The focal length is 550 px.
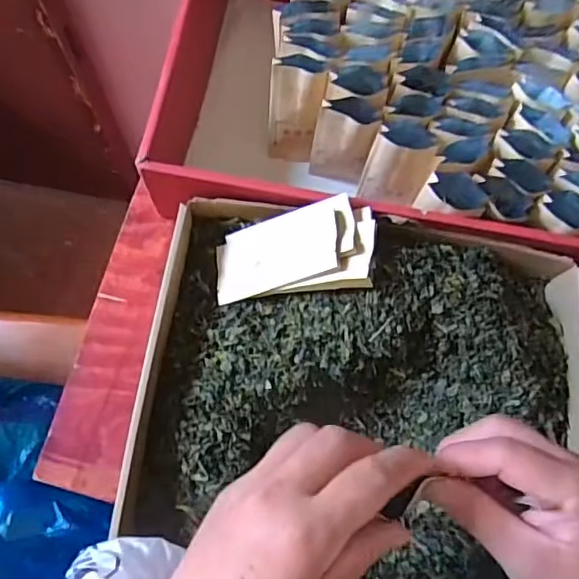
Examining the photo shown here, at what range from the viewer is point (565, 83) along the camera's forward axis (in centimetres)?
47.4

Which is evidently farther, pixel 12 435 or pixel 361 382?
pixel 12 435

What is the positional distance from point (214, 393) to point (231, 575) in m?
0.183

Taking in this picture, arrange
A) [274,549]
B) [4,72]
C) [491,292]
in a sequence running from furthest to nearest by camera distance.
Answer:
[4,72]
[491,292]
[274,549]

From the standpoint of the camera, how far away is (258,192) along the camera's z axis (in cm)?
45.1

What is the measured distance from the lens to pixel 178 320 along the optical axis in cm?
44.1

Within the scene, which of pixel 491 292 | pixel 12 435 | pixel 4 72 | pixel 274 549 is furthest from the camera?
pixel 4 72

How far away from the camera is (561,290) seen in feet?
1.510

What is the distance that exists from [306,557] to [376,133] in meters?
0.324

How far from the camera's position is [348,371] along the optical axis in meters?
0.417

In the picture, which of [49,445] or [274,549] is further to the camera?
[49,445]

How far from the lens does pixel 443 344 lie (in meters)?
0.418

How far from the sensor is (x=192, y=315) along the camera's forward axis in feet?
1.450

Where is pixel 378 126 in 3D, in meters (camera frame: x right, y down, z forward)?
(0.071, -0.129, 0.441)

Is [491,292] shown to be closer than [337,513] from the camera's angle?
No

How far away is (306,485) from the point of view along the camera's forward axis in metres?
0.254

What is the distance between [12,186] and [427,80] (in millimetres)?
896

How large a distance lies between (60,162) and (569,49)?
0.948m

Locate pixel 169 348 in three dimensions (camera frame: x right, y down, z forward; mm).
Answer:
(-94, 46, 434)

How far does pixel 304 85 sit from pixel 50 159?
0.826 metres

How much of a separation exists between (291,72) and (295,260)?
161 millimetres

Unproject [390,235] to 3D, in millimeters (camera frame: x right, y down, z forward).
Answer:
(78, -42, 428)

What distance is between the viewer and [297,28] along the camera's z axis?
0.465 meters
